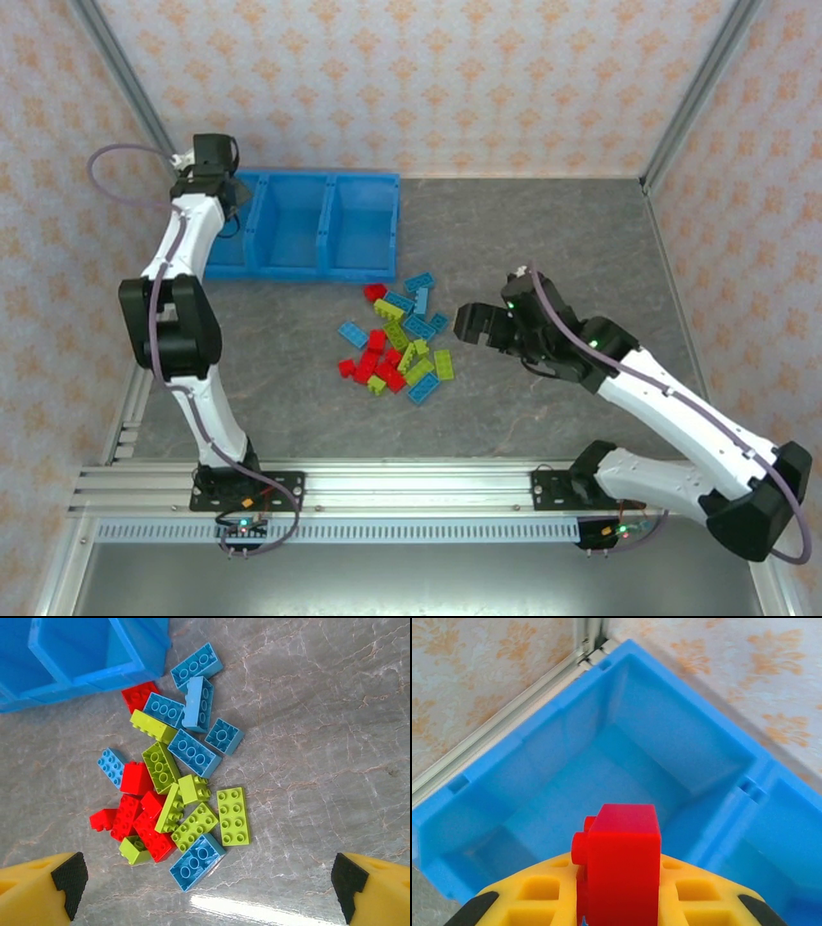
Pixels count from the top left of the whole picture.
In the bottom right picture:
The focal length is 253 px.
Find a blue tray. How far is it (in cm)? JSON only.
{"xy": [694, 695], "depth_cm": 20.1}
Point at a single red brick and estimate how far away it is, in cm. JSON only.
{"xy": [621, 855], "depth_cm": 5.7}
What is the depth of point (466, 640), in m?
0.237
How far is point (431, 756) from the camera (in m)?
0.299
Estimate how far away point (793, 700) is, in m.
0.269
